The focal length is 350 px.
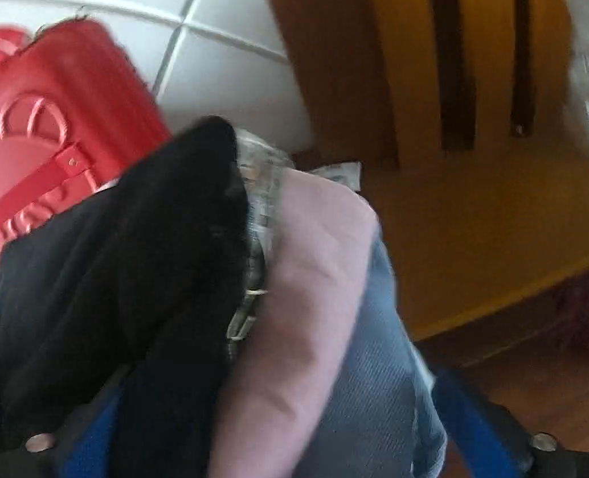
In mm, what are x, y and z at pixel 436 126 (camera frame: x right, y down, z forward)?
(234, -190, 525)

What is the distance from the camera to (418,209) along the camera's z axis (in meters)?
0.568

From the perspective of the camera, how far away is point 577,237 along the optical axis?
459mm

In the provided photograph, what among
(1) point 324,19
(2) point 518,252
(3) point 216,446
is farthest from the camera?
(2) point 518,252

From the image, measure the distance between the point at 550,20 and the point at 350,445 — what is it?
0.611m

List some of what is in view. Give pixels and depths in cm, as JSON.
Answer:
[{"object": "pink garment", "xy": [301, 333], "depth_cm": 9.9}, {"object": "wooden bench", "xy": [500, 242], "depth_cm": 50.1}]

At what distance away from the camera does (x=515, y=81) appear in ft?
1.563

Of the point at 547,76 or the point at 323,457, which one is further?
the point at 547,76

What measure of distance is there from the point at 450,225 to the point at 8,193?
2.053 ft

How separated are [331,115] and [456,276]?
1.078ft

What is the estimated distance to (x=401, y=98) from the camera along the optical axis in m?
0.488

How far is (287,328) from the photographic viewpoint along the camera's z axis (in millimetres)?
100

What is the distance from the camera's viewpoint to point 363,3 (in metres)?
0.388

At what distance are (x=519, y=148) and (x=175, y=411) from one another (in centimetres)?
69.3

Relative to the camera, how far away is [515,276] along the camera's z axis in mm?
475

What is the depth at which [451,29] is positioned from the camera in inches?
17.06

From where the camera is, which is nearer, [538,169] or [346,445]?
[346,445]

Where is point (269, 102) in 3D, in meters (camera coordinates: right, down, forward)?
(-0.049, -0.273, 0.659)
